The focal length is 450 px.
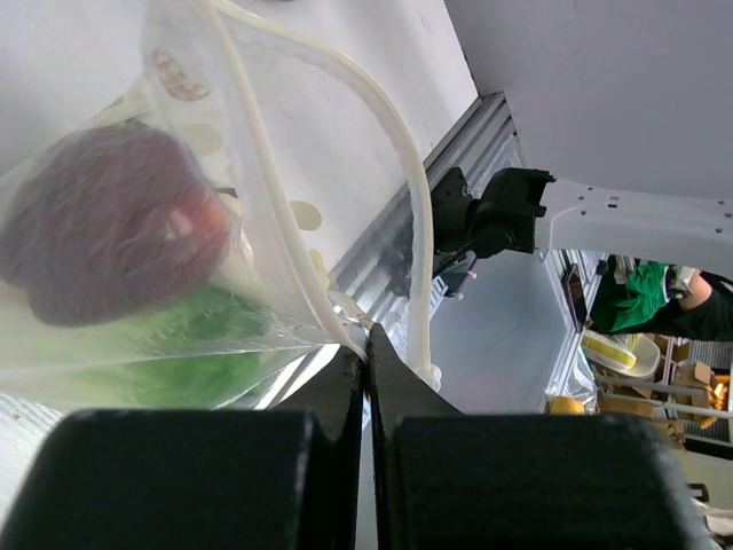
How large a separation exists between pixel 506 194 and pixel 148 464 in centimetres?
46.4

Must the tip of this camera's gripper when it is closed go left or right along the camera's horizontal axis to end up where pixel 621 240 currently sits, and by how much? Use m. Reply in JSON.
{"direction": "right", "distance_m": 0.243}

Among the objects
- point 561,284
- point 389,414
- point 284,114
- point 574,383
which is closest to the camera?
point 389,414

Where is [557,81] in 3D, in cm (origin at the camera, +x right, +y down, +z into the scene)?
(28.0, -29.5, 66.6)

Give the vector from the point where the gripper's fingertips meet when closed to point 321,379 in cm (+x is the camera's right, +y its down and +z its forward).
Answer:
(-0.9, 0.4, -5.2)

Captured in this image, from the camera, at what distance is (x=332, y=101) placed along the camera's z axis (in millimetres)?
448

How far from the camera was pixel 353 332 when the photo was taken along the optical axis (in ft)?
0.444

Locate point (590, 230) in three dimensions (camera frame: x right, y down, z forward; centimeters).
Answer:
(21.5, -4.7, 43.5)

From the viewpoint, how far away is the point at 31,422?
26.6 centimetres

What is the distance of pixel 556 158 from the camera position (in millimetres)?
752

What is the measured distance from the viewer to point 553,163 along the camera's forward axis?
761 mm

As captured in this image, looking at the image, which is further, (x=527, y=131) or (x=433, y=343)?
(x=527, y=131)

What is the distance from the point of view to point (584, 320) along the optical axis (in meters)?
0.999

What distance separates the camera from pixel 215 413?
0.112ft

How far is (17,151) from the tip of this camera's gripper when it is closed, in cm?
25.1

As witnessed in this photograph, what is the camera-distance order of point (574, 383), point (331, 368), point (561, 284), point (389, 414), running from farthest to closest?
point (574, 383) > point (561, 284) > point (331, 368) > point (389, 414)

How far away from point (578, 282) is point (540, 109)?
0.418 m

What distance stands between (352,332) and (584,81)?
0.676 m

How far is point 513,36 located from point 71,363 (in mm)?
686

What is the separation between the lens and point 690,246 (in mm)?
396

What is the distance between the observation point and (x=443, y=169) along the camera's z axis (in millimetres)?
588

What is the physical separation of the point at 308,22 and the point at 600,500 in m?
0.479

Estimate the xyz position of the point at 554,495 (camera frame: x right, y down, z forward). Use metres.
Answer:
(0.013, 0.015, 0.031)

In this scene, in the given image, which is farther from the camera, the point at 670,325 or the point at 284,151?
the point at 670,325

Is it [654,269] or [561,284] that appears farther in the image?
[654,269]

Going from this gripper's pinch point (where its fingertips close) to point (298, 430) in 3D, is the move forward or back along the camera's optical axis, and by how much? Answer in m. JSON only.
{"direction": "back", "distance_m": 0.113}

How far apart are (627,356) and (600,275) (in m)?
0.653
